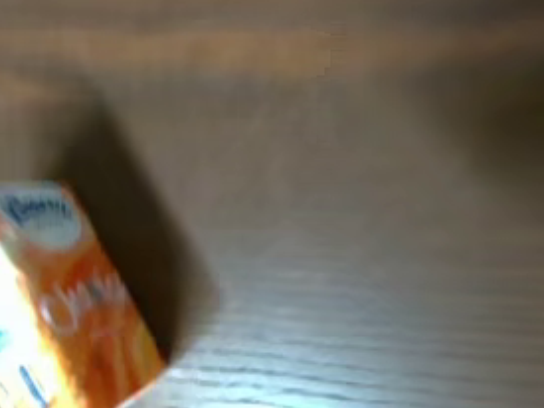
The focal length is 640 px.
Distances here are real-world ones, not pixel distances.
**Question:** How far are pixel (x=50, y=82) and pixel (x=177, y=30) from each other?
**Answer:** 2.0 inches or so.

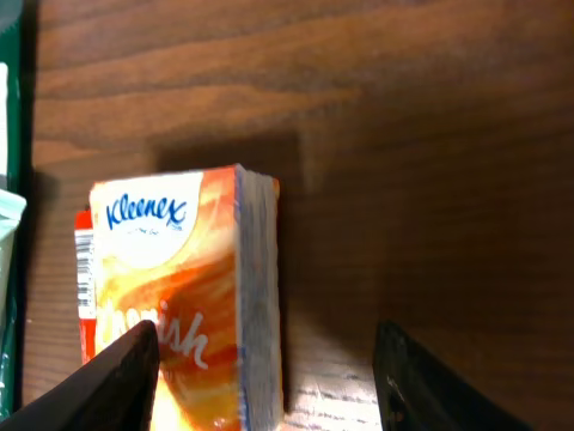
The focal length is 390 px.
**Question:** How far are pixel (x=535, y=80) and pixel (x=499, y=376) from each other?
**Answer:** 2.7 inches or so.

